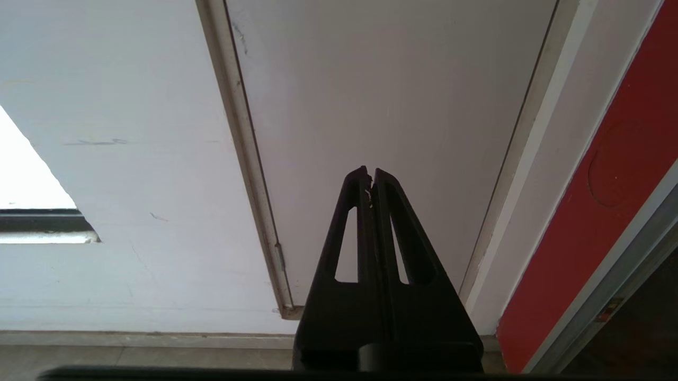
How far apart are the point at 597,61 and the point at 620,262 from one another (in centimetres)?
35.7

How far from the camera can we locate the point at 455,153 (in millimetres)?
781

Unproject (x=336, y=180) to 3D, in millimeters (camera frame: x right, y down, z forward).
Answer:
(-9, -36, 835)

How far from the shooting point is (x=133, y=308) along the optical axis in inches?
50.49

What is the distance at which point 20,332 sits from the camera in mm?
1342

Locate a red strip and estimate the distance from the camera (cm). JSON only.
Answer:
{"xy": [598, 211], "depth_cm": 66.7}

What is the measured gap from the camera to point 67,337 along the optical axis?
4.271 ft

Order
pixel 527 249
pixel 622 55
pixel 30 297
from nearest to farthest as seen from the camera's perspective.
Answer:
pixel 622 55 < pixel 527 249 < pixel 30 297

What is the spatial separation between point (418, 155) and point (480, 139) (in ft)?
0.447

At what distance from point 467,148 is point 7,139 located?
1.051 m

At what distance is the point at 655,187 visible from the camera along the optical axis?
1.746 ft

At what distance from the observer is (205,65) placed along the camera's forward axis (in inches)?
25.05

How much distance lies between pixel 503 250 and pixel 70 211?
1202mm

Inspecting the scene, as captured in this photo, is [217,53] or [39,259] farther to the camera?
[39,259]

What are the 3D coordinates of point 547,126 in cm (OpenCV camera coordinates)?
(40.7, -13.6, 67.2)

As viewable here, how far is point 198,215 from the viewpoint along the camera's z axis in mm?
918

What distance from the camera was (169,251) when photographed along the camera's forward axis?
3.390 ft

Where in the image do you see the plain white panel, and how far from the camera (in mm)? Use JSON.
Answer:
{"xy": [397, 95], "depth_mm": 685}

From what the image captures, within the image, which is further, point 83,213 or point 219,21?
point 83,213
